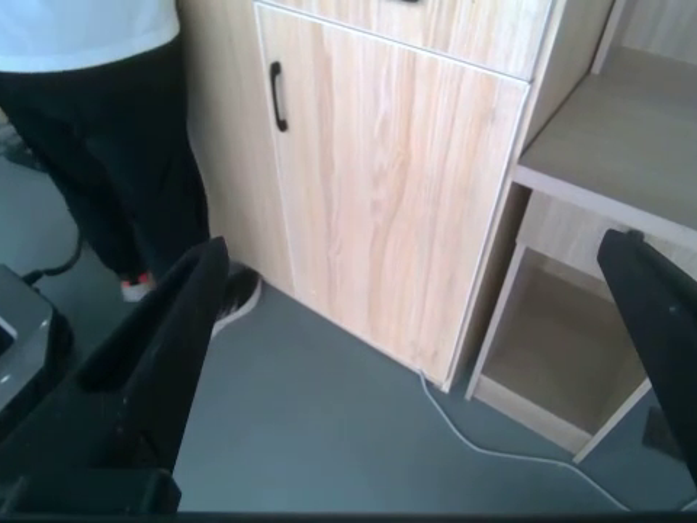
From the viewpoint of this photo, the wooden cabinet near (397, 175) is 69.5 centimetres away.
The distance between the lens and the grey floor near (339, 436) is 96.0 centimetres.
The camera sees the spot at pixel (494, 401) at a depth of 98.3 centimetres.
